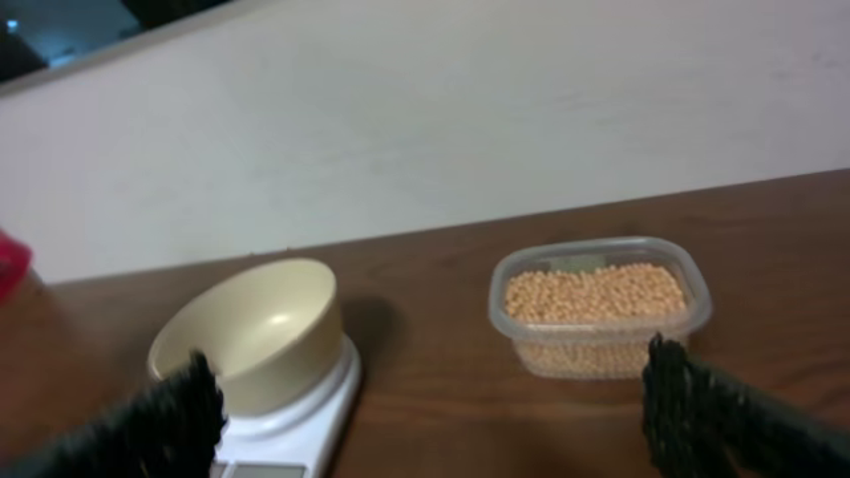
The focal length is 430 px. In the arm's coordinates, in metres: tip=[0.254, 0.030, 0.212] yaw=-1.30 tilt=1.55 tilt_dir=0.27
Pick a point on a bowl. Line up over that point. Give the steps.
Bowl: pixel (260, 323)
Where the gripper would land: below the picture
Gap right in the picture ≈ -0.219 m
Gap up in the picture ≈ 0.304 m
Picture right, in the arm's axes = (cos(yaw), sin(yaw)) = (cos(-1.30), sin(-1.30)) = (0.267, -0.964)
Picture up, in the arm's axes = (-sin(yaw), cos(yaw)) = (0.964, 0.267)
Move = gap right × picture right + gap up × picture up = -0.219 × (0.267, -0.964) + 0.304 × (0.964, 0.267) = (0.235, 0.292) m
Target = tip + move = (0.254, 0.030) + (0.235, 0.292) = (0.489, 0.322) m
Distance to move = √(0.235² + 0.292²) = 0.375 m
Lined up before the move (within 0.02 m)? 0.375 ≥ 0.02, so no
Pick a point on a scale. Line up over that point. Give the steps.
Scale: pixel (275, 445)
Where the gripper would land: below the picture
Gap right in the picture ≈ -0.175 m
Gap up in the picture ≈ 0.172 m
Picture right, in the arm's axes = (cos(yaw), sin(yaw)) = (cos(-1.30), sin(-1.30)) = (0.267, -0.964)
Picture up, in the arm's axes = (-sin(yaw), cos(yaw)) = (0.964, 0.267)
Move = gap right × picture right + gap up × picture up = -0.175 × (0.267, -0.964) + 0.172 × (0.964, 0.267) = (0.119, 0.215) m
Target = tip + move = (0.254, 0.030) + (0.119, 0.215) = (0.373, 0.245) m
Distance to move = √(0.119² + 0.215²) = 0.246 m
Lined up before the move (within 0.02 m)? 0.246 ≥ 0.02, so no
